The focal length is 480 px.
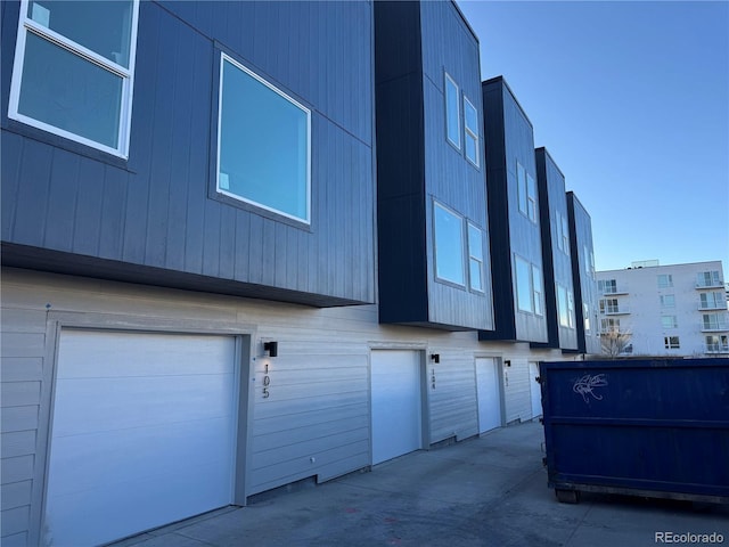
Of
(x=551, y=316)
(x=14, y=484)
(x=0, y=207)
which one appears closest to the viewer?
(x=0, y=207)

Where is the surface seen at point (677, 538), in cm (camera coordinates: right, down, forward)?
(304, 257, 462)

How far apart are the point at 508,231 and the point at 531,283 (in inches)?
87.9

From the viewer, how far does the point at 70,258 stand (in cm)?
345

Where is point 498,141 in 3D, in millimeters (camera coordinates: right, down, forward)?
(3884, -3818, 13797)

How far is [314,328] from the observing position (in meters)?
6.94

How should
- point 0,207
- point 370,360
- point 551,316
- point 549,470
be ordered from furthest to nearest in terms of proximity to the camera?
1. point 551,316
2. point 370,360
3. point 549,470
4. point 0,207

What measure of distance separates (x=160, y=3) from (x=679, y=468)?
7140mm

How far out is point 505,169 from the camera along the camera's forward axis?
44.4 ft

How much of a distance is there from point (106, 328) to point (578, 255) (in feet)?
74.6

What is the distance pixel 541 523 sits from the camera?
519 cm

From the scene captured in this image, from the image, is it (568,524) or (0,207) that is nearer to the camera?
(0,207)

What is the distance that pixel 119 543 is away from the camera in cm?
440

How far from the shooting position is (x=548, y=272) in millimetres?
17781

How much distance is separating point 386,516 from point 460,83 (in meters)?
9.38

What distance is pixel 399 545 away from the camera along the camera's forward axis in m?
4.53

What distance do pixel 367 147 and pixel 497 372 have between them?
9174 millimetres

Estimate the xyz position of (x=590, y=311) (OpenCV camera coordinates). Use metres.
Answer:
(11.64, 1.97, 24.48)

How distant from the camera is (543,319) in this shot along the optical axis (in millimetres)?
15266

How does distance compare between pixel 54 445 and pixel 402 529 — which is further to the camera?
pixel 402 529

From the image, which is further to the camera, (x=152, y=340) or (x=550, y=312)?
(x=550, y=312)

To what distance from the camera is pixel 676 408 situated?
5.50 m

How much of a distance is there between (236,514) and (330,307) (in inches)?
117
